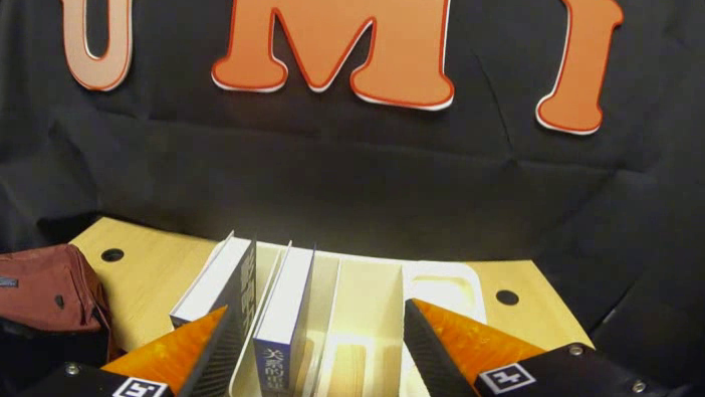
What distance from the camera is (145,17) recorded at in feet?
1.201

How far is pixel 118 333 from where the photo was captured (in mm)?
382

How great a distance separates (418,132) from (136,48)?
0.492m

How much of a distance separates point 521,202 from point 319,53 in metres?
0.465

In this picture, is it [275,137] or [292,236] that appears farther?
[292,236]

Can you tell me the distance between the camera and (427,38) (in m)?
0.381

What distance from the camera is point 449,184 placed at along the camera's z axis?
0.539 meters

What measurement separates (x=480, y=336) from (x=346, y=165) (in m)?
0.433

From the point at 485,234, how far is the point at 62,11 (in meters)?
1.018

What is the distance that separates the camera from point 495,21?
1.181 feet

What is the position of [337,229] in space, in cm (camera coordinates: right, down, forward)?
(-2.7, 6.9, 62.6)

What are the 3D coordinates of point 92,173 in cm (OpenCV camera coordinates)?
(-59.5, -5.0, 57.3)

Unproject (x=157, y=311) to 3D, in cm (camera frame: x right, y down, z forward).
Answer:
(-32.7, 23.4, 46.0)

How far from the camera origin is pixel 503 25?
0.362 metres

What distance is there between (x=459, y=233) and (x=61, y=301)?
71.1 cm

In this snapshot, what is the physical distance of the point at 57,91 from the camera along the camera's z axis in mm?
444

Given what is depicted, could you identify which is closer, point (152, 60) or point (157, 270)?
point (152, 60)

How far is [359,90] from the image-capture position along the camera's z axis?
43.3cm

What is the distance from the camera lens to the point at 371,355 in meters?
0.448

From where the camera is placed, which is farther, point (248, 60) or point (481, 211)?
point (481, 211)

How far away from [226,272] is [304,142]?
0.284 meters
